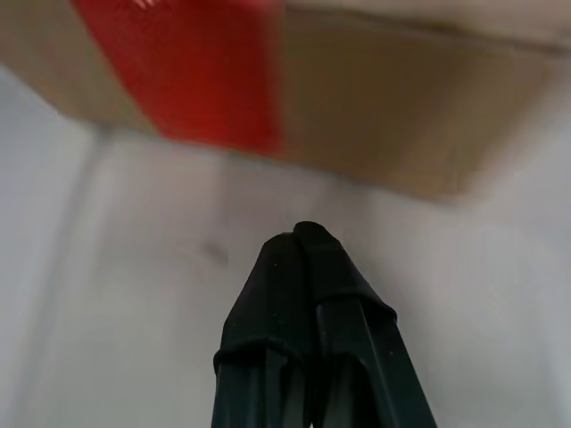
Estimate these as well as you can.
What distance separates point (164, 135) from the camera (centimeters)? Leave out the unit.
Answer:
12.4
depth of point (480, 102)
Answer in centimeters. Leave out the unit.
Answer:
7.1
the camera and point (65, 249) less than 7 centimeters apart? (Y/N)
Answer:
N
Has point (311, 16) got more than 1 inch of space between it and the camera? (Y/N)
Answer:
Y
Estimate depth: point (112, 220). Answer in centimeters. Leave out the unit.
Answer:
13.0
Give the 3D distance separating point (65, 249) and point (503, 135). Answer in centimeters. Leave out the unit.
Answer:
14.3
